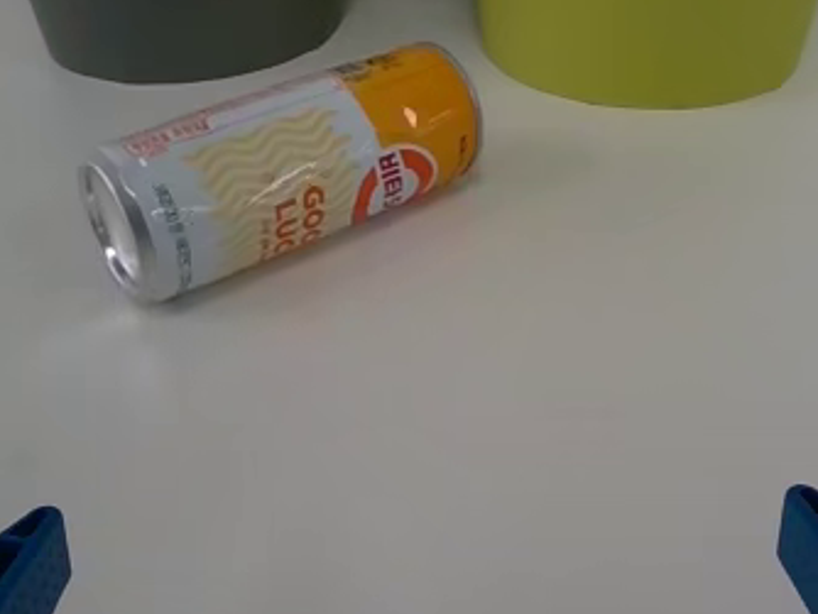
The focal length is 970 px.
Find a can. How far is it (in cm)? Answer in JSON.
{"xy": [172, 209], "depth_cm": 28.8}
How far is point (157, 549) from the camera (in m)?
0.229
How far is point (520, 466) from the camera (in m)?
0.249
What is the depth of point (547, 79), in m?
0.435
